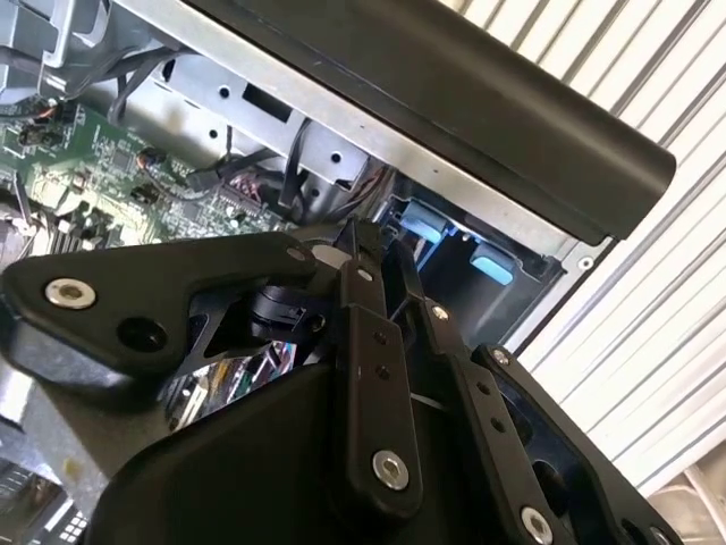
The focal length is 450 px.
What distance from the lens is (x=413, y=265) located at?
0.15 metres

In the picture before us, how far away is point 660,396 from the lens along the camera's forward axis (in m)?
0.37

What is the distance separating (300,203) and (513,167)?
194 millimetres

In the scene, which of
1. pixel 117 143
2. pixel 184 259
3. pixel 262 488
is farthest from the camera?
pixel 117 143

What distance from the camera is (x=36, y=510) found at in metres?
0.36

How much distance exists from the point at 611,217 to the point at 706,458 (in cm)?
62.8

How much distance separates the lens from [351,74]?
5.46 inches

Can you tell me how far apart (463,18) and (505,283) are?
0.299ft

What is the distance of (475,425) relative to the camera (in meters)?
0.08

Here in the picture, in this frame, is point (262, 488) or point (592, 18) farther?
point (592, 18)

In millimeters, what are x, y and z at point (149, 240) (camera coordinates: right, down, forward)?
(-160, -24, 336)

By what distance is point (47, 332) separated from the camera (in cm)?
6.1

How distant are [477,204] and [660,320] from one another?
27.1 centimetres

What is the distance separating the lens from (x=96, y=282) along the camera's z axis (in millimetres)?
72

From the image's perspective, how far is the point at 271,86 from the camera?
14.3 cm

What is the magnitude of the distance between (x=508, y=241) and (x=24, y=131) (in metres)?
0.33

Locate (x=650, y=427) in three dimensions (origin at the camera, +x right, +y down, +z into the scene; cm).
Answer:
(24.7, 13.3, 37.9)

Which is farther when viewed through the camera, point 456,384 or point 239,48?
point 239,48

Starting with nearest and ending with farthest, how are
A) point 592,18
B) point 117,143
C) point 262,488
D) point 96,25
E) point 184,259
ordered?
point 262,488, point 184,259, point 96,25, point 592,18, point 117,143

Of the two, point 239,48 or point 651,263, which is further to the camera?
point 651,263

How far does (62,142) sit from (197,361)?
11.97 inches

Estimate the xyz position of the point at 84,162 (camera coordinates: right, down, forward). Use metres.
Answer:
(-0.198, -0.077, 0.317)

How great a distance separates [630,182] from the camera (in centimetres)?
14.2
